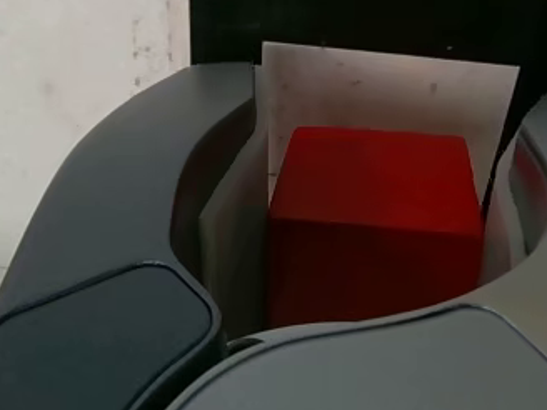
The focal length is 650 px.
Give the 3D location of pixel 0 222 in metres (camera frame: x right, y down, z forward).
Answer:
(-0.086, 0.006, 0.204)

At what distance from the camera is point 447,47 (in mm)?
149

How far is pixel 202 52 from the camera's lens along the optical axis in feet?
0.519

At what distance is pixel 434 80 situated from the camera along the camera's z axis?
0.508 ft

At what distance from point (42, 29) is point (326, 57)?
72mm

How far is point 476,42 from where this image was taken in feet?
0.486

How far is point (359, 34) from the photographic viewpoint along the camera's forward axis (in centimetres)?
15.0

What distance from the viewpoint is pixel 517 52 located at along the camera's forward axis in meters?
0.148

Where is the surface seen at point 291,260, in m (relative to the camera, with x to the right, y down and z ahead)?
(0.003, 0.010, 0.125)

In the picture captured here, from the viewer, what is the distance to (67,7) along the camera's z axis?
0.509 ft

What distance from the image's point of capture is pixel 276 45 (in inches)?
6.10

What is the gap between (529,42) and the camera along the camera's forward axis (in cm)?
14.6

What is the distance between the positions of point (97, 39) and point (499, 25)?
0.315 ft

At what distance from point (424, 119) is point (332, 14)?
3.6cm

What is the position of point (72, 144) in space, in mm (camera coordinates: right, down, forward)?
(-57, -17, 181)
